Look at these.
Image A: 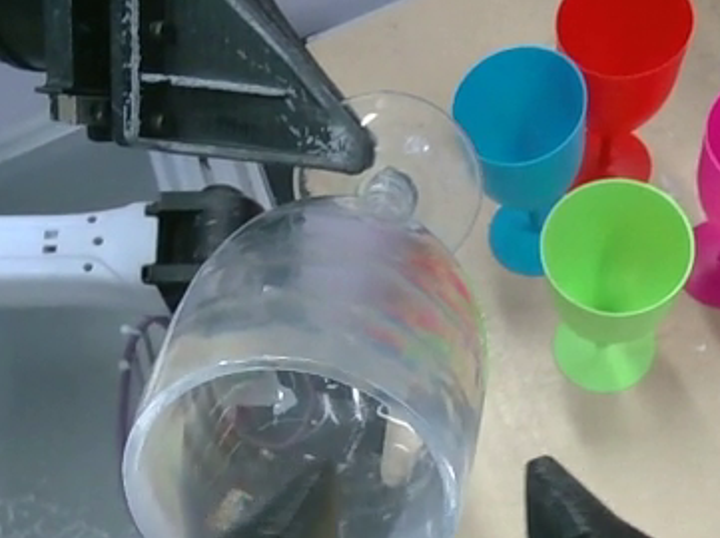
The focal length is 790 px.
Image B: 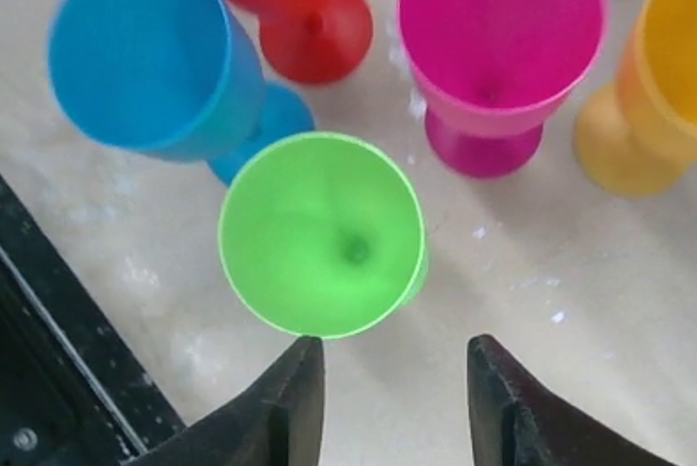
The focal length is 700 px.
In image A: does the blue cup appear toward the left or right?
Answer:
right
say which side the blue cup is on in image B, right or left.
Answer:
left
